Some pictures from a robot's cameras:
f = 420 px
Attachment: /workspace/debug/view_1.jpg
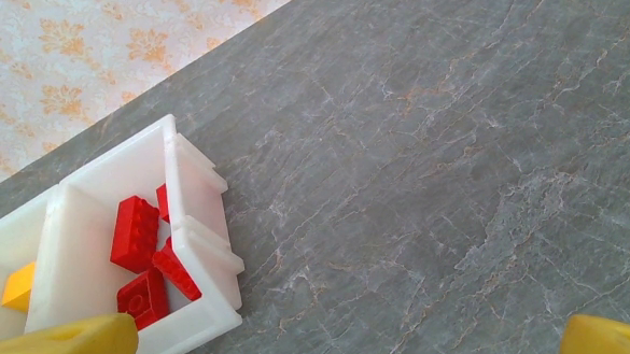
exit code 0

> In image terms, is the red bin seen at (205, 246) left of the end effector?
Yes.
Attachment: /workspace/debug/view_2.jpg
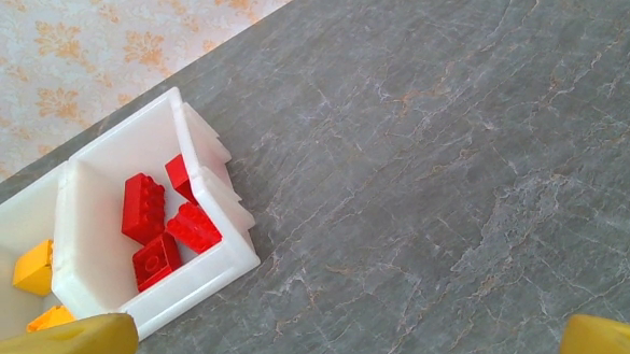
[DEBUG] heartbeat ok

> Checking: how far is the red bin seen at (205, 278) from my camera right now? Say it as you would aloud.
Thirty-one centimetres.
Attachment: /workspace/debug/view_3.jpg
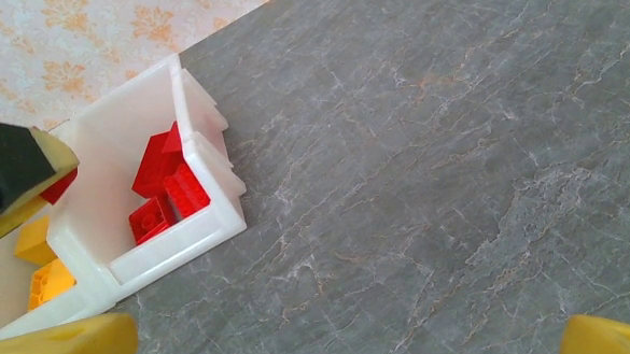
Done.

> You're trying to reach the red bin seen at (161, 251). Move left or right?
Left.
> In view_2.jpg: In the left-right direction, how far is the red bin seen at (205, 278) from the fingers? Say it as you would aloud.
Eleven centimetres left.
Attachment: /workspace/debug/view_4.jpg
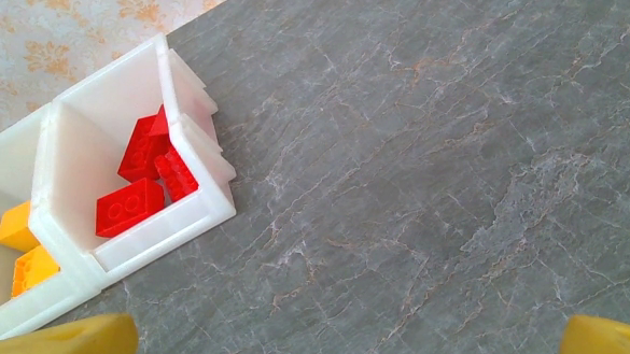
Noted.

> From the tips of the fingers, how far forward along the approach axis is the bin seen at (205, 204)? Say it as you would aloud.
Nineteen centimetres.
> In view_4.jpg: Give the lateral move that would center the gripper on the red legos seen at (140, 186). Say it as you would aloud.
Sixteen centimetres left.
